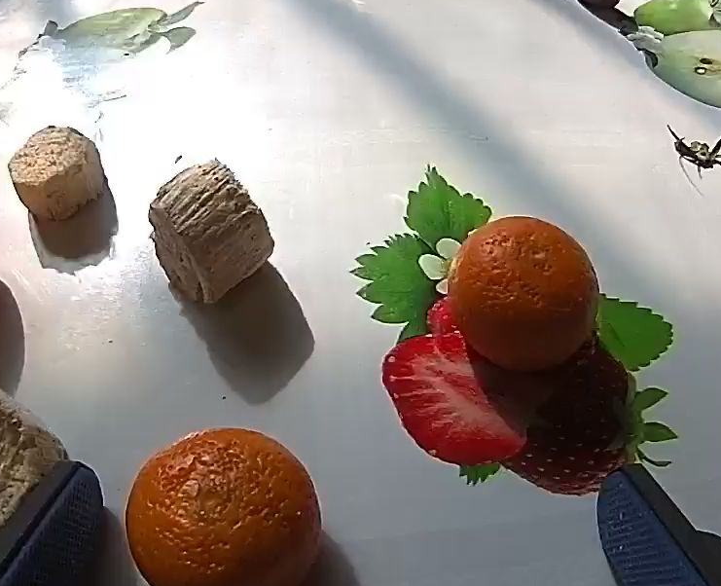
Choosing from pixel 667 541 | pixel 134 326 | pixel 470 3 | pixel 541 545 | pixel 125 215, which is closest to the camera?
pixel 667 541

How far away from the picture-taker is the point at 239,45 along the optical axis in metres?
0.211

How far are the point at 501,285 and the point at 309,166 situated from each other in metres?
0.075

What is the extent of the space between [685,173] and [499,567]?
0.142 m

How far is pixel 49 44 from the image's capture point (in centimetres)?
21.6

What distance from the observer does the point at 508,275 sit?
118mm

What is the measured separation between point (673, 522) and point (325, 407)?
0.074 metres

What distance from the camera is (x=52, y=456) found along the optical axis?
0.103 metres

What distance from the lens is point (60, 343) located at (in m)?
0.132

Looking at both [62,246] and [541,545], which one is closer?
[541,545]

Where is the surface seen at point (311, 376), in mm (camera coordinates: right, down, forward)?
(-11, 18, 129)

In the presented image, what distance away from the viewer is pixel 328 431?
12.2 cm

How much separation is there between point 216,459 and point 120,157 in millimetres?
117

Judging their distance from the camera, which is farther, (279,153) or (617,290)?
(279,153)

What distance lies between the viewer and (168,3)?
0.235 metres

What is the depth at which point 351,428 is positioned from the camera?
122 millimetres

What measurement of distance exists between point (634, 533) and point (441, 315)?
0.221ft

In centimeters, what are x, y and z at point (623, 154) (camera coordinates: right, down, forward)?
(8.7, -4.6, 18.0)

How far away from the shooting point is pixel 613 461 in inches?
4.64

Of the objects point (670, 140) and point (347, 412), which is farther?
point (670, 140)

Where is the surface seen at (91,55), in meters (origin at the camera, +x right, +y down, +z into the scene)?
(-0.107, -0.095, 0.209)

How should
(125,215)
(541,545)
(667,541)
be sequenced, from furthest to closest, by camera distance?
(125,215), (541,545), (667,541)
